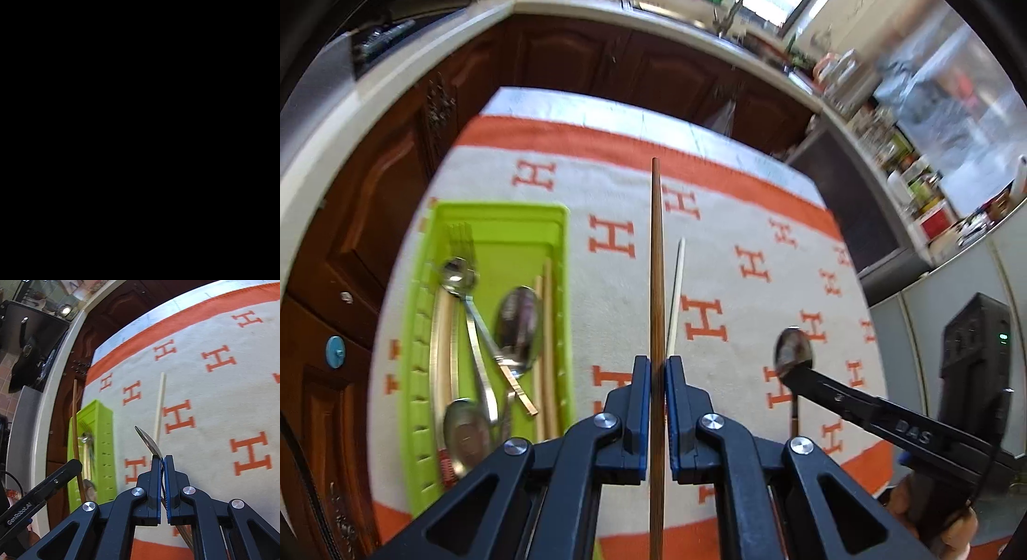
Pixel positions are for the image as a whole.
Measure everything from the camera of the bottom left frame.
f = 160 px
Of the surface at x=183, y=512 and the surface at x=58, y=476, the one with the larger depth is the surface at x=58, y=476.
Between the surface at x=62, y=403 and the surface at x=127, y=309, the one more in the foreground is the surface at x=62, y=403.
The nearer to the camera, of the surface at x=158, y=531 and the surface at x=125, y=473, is the surface at x=158, y=531.
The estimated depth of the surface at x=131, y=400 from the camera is 30.3 cm.
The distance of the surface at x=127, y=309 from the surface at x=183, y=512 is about 96.9 cm.
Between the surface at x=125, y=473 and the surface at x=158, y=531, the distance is 11.4 cm.
